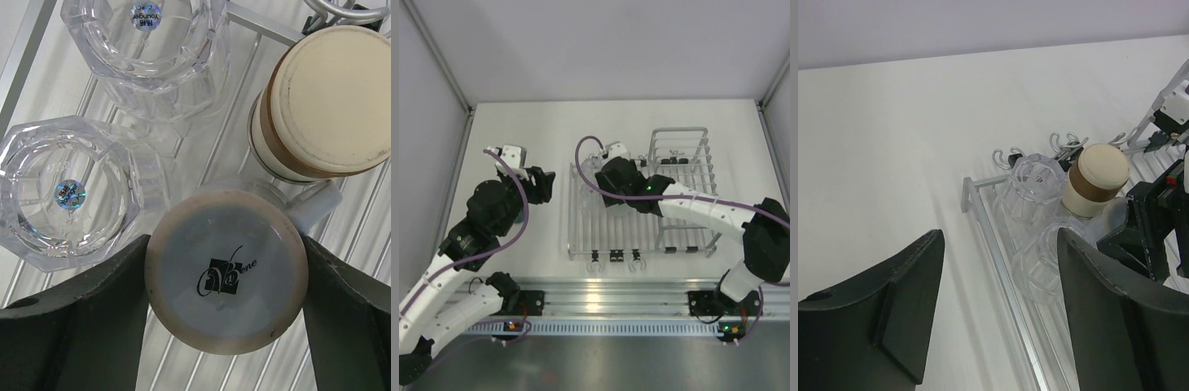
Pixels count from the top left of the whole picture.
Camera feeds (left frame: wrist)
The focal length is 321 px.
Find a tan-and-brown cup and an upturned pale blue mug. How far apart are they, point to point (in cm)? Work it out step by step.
Tan-and-brown cup: at (342, 98), depth ≈ 13.8 cm
Upturned pale blue mug: at (227, 281), depth ≈ 11.5 cm
Difference in the image plane ≈ 8.8 cm
Depth difference = 13.8 − 11.5 = 2.3 cm
Straight-line distance = √(difference in the image plane² + depth difference²) = √(8.8² + 2.3²) = 9.1 cm
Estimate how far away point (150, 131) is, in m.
0.261
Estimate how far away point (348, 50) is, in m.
0.136
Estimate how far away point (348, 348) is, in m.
0.080
